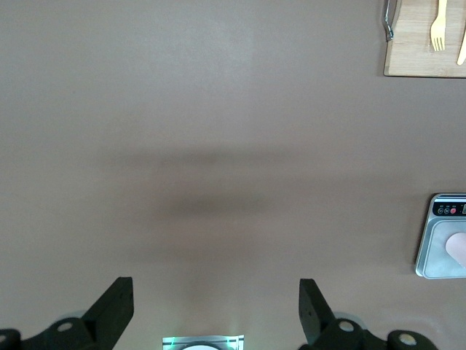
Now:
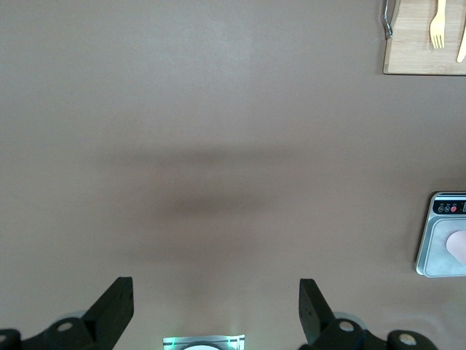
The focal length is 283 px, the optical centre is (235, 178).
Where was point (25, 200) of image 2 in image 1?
[26, 198]
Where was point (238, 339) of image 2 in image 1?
[237, 339]
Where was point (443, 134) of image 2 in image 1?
[443, 136]
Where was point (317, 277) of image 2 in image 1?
[317, 277]
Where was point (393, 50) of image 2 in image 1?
[394, 52]
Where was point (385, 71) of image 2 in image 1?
[386, 72]
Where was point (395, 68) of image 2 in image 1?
[396, 70]
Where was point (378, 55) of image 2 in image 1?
[379, 56]
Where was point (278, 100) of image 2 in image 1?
[279, 101]
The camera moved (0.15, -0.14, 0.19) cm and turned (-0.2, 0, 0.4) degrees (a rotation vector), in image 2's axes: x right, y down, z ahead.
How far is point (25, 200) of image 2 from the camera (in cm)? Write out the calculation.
In image 1: (26, 198)
Lens distortion: small
Without the rotation = (26, 198) rotated by (0.2, 0, -0.4) degrees = (26, 198)
Disparity in y = 198 - 200 = -2 px, too small to triangulate
Estimated depth: about 54.0 cm
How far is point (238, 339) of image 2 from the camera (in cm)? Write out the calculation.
In image 1: (237, 339)
Lens distortion: small
Without the rotation = (237, 339) rotated by (0.2, 0, -0.4) degrees = (238, 338)
Disparity in y = 338 - 339 = -1 px, too small to triangulate
Estimated depth: about 67.8 cm
